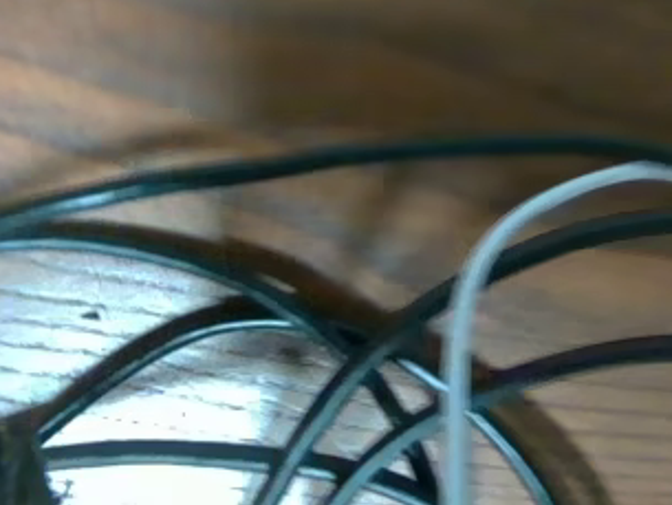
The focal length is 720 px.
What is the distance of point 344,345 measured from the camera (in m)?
0.146

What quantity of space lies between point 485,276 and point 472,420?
0.030m

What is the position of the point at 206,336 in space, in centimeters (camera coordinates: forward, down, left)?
(14.7, 1.7, 2.6)

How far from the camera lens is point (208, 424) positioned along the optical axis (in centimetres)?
15.2

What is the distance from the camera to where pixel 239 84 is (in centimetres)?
14.1

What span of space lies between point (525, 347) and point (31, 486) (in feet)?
0.314

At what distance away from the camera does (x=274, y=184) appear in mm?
144

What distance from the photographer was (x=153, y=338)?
0.487ft

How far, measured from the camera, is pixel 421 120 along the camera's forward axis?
14.2 centimetres

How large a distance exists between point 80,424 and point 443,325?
0.077 metres

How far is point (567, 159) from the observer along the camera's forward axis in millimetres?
143

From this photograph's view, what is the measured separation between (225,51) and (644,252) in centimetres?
9.5

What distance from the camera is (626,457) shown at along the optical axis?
153 mm

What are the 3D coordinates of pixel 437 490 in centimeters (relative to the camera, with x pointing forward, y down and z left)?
(15.1, 5.0, -2.1)

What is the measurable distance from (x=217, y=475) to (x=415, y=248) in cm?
6.3

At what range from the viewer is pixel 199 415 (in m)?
0.151

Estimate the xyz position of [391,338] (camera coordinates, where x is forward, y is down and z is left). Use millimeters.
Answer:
(144, 17, -11)

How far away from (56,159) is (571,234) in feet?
0.341
